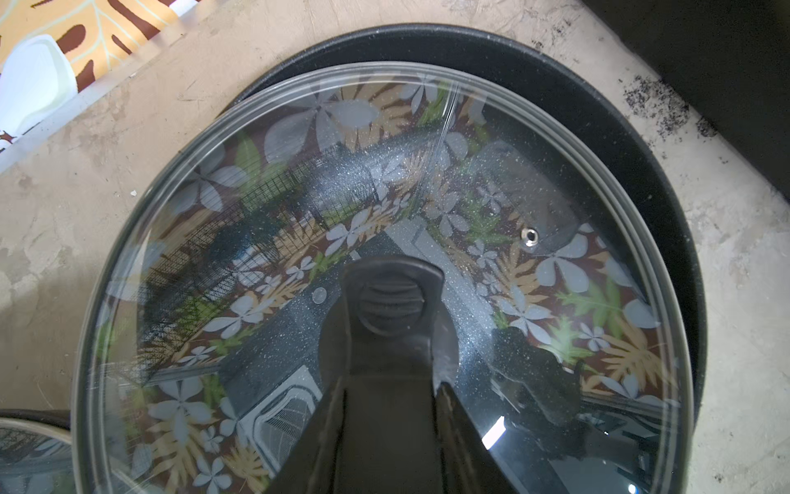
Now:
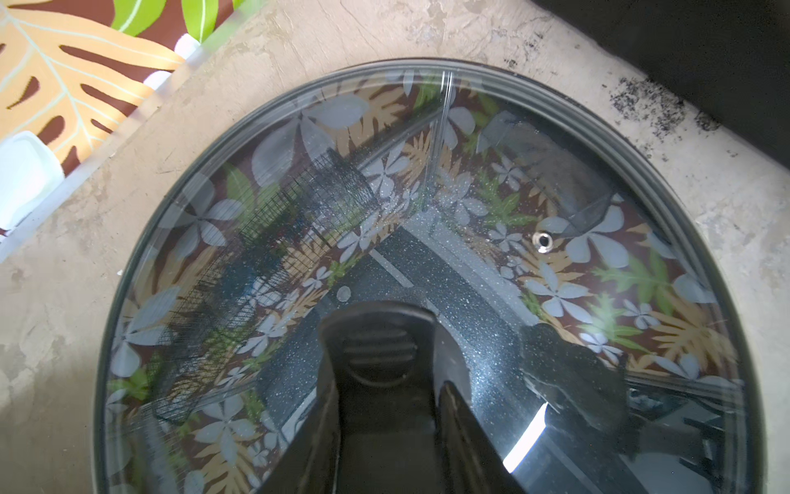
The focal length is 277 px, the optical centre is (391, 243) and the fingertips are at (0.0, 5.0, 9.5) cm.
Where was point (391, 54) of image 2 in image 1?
[425, 17]
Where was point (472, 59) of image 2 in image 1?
[501, 34]
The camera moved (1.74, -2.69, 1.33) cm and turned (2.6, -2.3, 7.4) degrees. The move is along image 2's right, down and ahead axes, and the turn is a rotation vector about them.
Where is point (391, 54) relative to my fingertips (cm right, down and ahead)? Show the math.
In image 1: (425, 17)
Lens distortion: small, but non-square pixels can throw off triangulation
Estimated depth ≈ 25.8 cm
Right of the camera ≈ 0.0 cm
Down from the camera ≈ -16.4 cm
Offset = (right, down, depth) − fingertips = (0.0, -16.4, 25.8) − (0.0, 5.0, 9.5) = (0.0, -21.4, 16.3) cm
Between the fingers? no
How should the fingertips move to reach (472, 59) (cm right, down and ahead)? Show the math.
In image 1: (501, 34)
Lens distortion: small, but non-square pixels can throw off triangulation
Estimated depth ≈ 24.8 cm
Right of the camera ≈ 7.2 cm
Down from the camera ≈ -15.4 cm
Offset = (right, down, depth) − fingertips = (7.2, -15.4, 24.8) − (0.0, 5.0, 9.5) = (7.2, -20.4, 15.3) cm
Between the fingers? no
